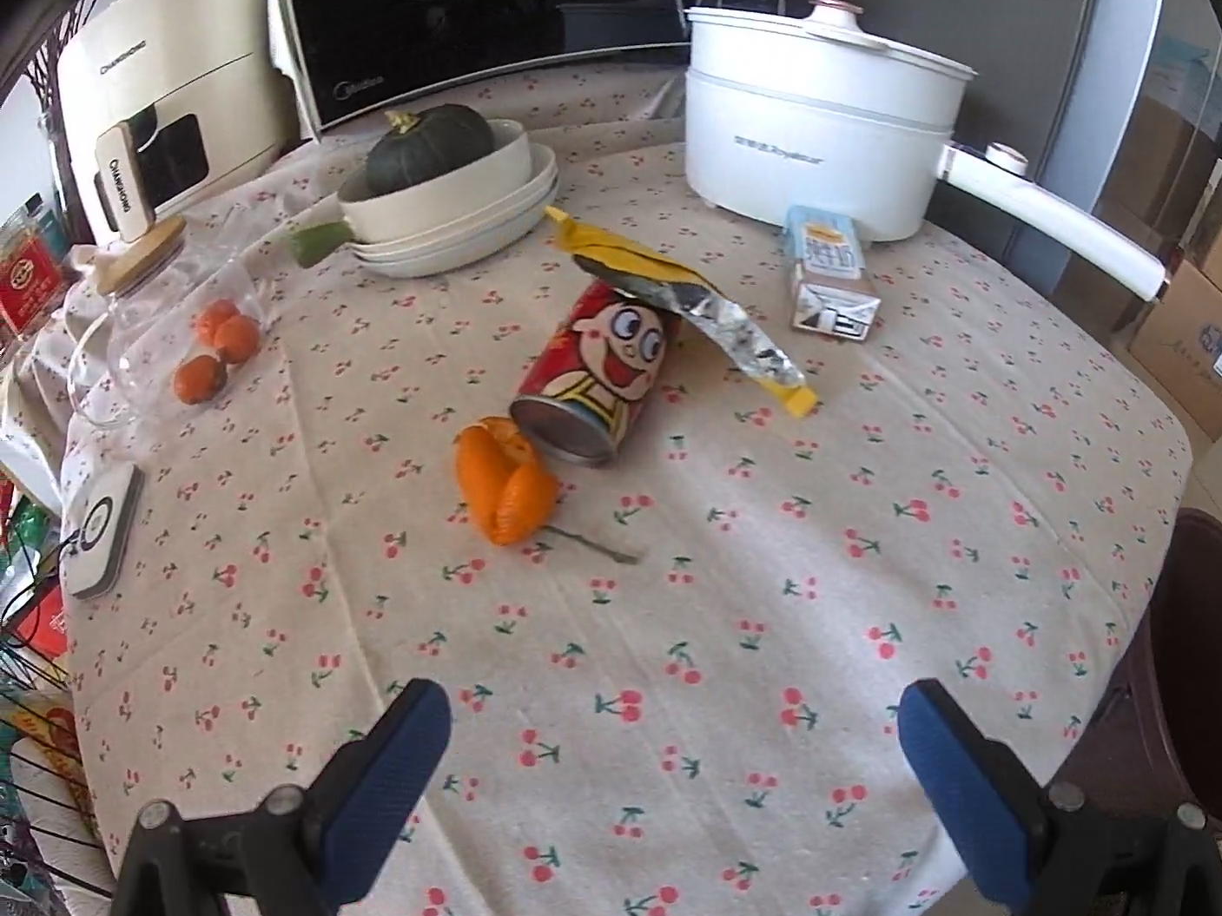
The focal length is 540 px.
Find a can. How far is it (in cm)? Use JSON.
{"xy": [581, 395], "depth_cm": 20.3}
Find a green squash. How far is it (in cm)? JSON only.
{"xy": [426, 144], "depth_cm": 26.2}
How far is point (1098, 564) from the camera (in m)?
0.210
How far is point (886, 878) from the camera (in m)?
0.147
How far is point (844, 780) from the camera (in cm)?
17.5
